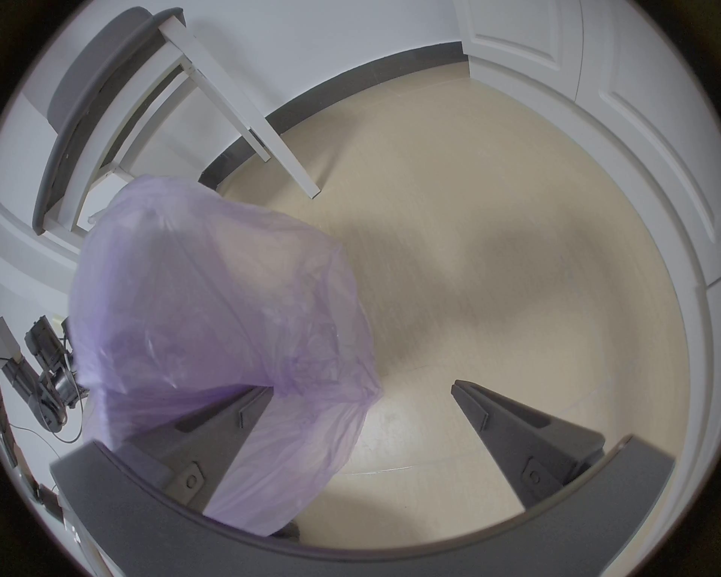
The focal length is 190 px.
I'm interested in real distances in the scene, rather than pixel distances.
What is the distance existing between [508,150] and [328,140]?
0.441 metres

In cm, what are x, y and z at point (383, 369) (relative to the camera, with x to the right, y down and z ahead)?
(3.0, 10.3, 23.5)

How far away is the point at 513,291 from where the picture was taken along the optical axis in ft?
0.668

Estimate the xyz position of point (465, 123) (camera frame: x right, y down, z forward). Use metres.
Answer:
(0.232, -0.364, 0.312)

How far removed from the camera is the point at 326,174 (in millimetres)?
400

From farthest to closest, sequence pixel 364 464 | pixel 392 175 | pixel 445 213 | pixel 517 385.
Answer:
pixel 392 175, pixel 445 213, pixel 364 464, pixel 517 385

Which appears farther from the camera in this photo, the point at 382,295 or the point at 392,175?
the point at 392,175

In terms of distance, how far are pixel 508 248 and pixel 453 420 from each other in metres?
0.228

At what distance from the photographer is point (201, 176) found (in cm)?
60.6

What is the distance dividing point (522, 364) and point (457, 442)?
0.384ft

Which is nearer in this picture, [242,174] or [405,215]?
[405,215]

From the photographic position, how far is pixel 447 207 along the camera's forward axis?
27.0cm

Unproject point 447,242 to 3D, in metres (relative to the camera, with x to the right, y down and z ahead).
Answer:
(0.123, -0.065, 0.255)

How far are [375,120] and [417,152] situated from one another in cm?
21.4

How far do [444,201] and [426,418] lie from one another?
306 mm

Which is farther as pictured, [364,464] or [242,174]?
[242,174]

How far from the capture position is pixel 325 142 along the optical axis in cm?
45.9

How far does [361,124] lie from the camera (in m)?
0.432

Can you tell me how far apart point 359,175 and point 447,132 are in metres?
0.215

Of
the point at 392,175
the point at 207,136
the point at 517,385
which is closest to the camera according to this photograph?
the point at 517,385

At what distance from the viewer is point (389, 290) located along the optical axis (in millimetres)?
264

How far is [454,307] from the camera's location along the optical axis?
0.227 meters

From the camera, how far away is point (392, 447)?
198 millimetres
